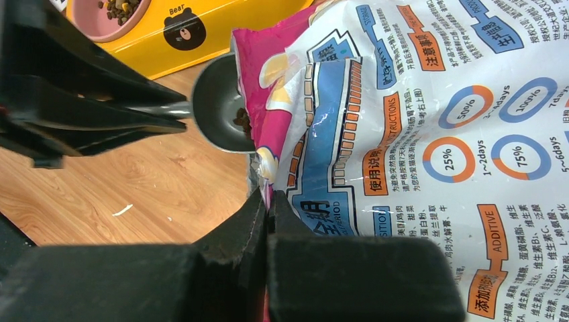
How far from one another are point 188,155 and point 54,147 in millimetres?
168

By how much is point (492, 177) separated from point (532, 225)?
0.097 ft

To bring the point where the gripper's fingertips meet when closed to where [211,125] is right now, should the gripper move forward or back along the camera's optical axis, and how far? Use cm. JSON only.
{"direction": "forward", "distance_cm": 8.6}

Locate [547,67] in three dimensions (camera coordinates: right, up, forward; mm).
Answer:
(135, 47, 145)

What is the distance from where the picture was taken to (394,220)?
0.515 ft

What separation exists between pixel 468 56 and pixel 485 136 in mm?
46

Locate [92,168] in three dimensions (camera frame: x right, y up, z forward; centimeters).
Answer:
(-25.9, -1.2, 39.0)

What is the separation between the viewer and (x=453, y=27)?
0.539ft

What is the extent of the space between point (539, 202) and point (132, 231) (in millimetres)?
389

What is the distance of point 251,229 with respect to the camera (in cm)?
9.2

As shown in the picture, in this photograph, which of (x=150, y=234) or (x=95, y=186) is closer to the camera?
(x=150, y=234)

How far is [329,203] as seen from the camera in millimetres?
161

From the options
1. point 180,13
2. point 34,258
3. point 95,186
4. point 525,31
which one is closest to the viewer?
point 34,258

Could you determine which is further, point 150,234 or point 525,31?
point 150,234

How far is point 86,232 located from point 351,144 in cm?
38.2

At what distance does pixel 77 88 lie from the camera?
0.197 meters

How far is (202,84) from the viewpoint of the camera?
0.229 m

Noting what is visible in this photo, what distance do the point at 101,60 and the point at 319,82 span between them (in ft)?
0.458

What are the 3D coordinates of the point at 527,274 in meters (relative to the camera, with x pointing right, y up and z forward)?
(0.122, -0.057, 0.142)

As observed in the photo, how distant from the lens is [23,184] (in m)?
0.420

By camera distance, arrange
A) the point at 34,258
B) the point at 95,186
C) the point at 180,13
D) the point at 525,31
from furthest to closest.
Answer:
the point at 95,186 > the point at 180,13 > the point at 525,31 > the point at 34,258

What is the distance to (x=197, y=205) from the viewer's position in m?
0.339

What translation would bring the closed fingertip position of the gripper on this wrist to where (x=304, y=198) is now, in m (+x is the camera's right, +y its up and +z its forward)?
(0.019, -0.004, 0.012)

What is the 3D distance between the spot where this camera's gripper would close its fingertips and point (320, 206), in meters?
0.031

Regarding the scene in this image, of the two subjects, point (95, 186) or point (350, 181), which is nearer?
point (350, 181)

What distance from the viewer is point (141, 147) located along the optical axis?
1.225 feet

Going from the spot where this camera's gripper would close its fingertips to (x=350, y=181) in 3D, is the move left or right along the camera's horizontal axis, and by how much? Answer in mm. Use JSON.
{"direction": "right", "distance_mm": 45}
